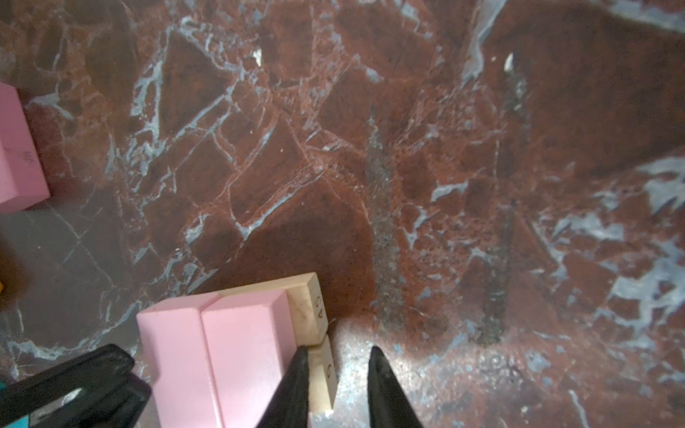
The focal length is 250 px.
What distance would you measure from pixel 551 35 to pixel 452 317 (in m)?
0.107

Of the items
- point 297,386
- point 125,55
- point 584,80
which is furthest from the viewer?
point 125,55

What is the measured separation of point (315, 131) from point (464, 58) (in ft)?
0.212

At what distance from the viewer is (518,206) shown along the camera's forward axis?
9.9 centimetres

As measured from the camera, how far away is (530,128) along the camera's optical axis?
0.097 metres

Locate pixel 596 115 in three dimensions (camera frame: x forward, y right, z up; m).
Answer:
(0.093, 0.092, 0.033)

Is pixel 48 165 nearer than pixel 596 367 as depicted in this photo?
No

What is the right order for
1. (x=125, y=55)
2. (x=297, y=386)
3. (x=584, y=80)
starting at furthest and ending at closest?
(x=125, y=55) → (x=584, y=80) → (x=297, y=386)

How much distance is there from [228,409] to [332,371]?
43 mm

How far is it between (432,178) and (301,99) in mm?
65

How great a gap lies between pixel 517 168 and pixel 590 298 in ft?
0.179

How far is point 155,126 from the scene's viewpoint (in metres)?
0.123

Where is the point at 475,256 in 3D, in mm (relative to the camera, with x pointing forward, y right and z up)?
(103, 54, -17)

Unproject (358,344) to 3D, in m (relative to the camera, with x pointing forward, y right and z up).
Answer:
(0.114, 0.007, -0.056)

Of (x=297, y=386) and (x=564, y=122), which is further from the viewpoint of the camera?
(x=564, y=122)

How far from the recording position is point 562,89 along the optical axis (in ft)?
0.309

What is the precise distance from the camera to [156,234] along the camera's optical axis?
0.419ft

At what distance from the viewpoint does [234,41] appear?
0.371ft

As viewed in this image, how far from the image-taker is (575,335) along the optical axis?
10.0 centimetres

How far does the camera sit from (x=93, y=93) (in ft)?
0.418

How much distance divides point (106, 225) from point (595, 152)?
8.96 inches

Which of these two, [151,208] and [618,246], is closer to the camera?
[618,246]

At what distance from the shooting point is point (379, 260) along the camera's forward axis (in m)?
0.110
